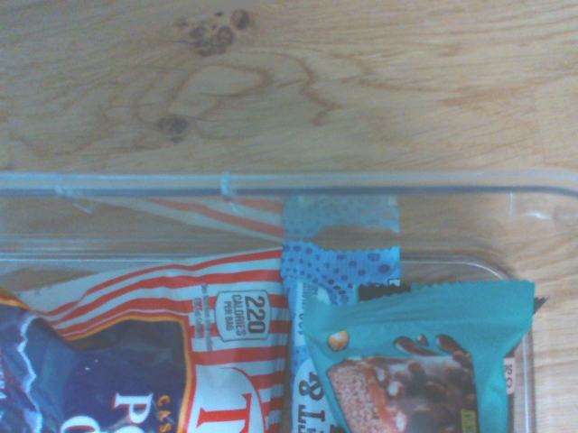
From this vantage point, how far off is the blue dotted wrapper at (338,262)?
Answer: About 19.6 centimetres.
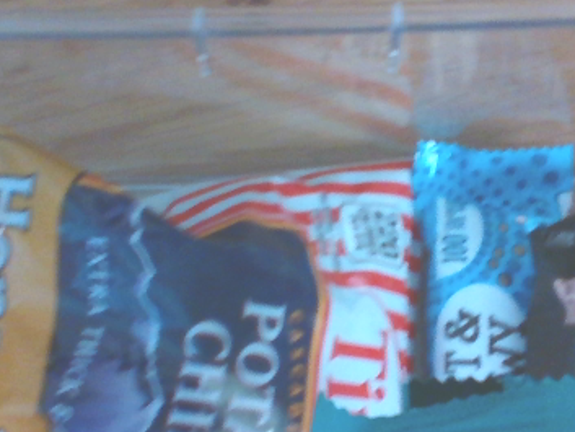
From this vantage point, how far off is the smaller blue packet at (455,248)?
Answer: About 26.0 centimetres.
